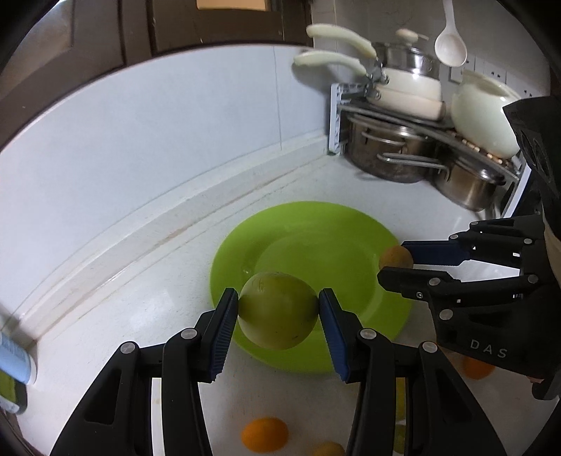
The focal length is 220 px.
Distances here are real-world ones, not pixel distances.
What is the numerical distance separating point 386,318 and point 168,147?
0.32 meters

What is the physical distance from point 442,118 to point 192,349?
1.568ft

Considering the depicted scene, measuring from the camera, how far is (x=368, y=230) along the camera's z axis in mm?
256

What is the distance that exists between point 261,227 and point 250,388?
0.613 feet

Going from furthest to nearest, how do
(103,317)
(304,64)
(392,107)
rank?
(392,107) > (304,64) > (103,317)

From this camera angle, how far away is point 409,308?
17.2 cm

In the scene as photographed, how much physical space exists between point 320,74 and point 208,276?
42.2 cm

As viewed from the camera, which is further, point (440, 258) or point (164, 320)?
point (164, 320)

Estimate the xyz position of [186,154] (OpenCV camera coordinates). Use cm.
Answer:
(-12.6, -11.5, 26.3)

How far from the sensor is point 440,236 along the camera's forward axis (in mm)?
260

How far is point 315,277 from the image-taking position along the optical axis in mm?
226

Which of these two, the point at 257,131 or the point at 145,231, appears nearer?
the point at 145,231

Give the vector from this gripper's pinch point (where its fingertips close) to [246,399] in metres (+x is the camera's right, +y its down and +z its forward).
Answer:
(-0.027, 0.103, 0.014)

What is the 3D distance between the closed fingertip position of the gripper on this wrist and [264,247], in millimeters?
131

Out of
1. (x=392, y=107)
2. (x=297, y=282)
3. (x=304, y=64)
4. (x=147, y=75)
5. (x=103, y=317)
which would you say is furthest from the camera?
(x=392, y=107)

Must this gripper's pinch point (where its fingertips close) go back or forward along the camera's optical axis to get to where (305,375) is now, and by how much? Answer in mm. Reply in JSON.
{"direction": "forward", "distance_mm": 28}

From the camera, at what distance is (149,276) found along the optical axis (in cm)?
24.4

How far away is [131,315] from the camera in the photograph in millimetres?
202

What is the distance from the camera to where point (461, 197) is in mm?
300

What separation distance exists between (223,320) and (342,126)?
1.461 feet

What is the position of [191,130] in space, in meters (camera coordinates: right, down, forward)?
(-0.118, -0.145, 0.248)

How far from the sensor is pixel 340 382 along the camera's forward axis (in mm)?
150

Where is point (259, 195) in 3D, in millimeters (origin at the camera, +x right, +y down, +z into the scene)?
(-31, -70, 352)

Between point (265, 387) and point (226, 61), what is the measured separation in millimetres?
384

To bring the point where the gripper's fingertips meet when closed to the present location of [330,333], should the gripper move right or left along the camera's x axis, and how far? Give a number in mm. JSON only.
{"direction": "right", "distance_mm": 24}

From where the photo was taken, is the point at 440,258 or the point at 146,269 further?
the point at 146,269

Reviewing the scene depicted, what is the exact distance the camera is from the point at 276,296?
108mm
